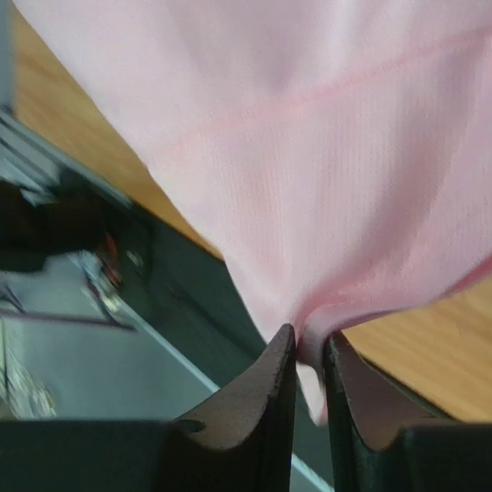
Which way is the pink cloth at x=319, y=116 from the fingertips, left or right, and how far in millimetres? A rough figure will do.
Answer:
Right 2 mm.
How far ahead along the tool axis is the pink cloth from the TCP in millimetres? A rough figure will do.
Answer:
77 mm.
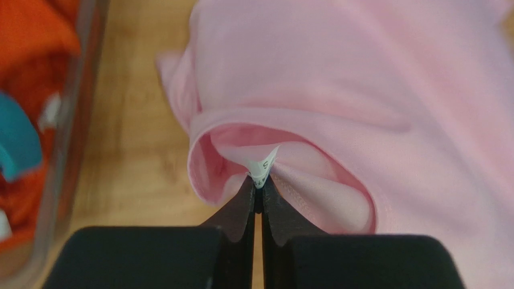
Which way is the cloth at x=38, y=36 from the fingertips, left or right, and how far in millimetres? A rough figure will do.
Answer:
Left 196 mm.
How far ahead along the tool axis is the cloth at x=38, y=36 from the TCP in millimetres? A rough figure will do.
Answer:
137 mm.
